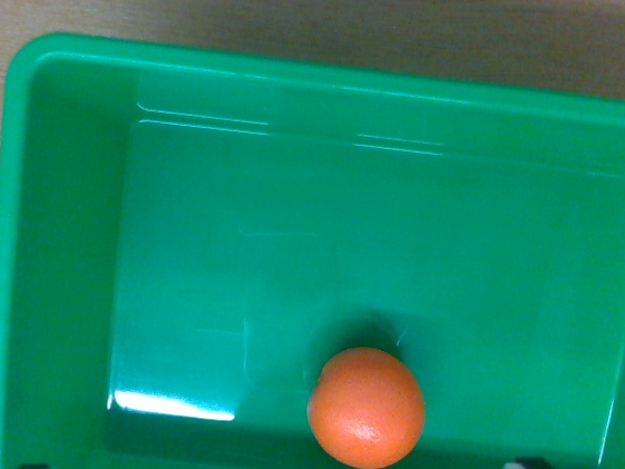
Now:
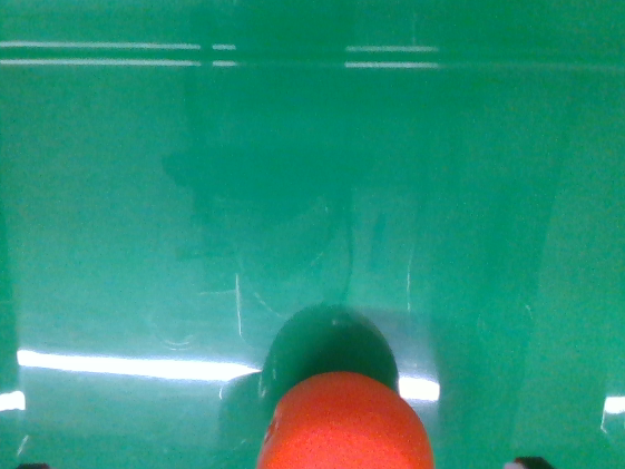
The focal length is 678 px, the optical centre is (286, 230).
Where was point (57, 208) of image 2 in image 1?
[192, 220]
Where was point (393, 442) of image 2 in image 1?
[401, 389]
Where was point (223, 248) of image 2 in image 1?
[296, 258]
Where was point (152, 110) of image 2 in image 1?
[262, 163]
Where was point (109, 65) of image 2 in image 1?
[240, 132]
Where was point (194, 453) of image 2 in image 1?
[258, 400]
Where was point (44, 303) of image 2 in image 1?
[173, 283]
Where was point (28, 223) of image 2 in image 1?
[172, 228]
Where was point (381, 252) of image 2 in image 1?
[400, 271]
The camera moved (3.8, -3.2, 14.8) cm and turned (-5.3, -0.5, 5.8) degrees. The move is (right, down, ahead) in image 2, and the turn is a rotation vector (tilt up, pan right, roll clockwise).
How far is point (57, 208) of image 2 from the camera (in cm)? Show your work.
Match in image 1: (192, 220)
Lens distortion: small
Corrected for the turn = (192, 220) rotated by (5.3, 0.5, -5.8) degrees = (194, 166)
Disparity in x = 194 - 57 = 137 px
Pixels from centre = 194 - 286 = -92 px
Depth = (focal length * move right - pixels from centre * move ahead) / disparity = (678 * 3.8 - (-92) * 14.8) / 137 = (2576.4 - (-1361.6)) / 137 = 3938 / 137 = 28.7 cm
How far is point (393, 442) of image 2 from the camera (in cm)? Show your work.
Match in image 1: (401, 389)
Lens distortion: small
Corrected for the turn = (401, 389) rotated by (5.3, 0.5, -5.8) degrees = (417, 312)
Disparity in y = 312 - 442 = -130 px
Pixels from centre = 312 - 230 = 82 px
Depth = (focal length * move down - pixels from centre * move ahead) / disparity = (678 * (-3.2) - 82 * 14.8) / (-130) = (-2169.6 - 1213.6) / (-130) = -3383.2 / (-130) = 26.0 cm
